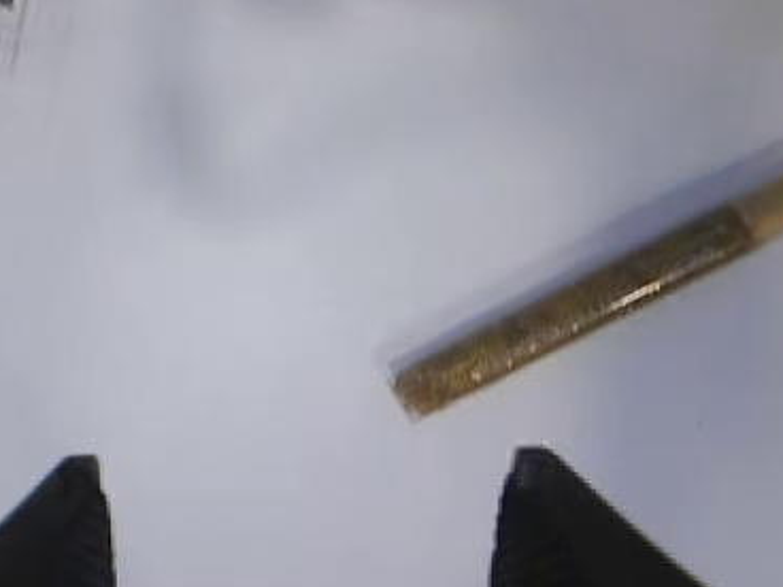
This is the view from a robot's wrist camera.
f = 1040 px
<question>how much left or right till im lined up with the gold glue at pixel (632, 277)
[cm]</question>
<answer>8.7 cm right</answer>
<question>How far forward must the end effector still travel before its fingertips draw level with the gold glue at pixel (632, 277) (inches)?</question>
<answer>around 5.4 in</answer>
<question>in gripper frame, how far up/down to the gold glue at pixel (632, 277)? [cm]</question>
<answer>4.0 cm down</answer>
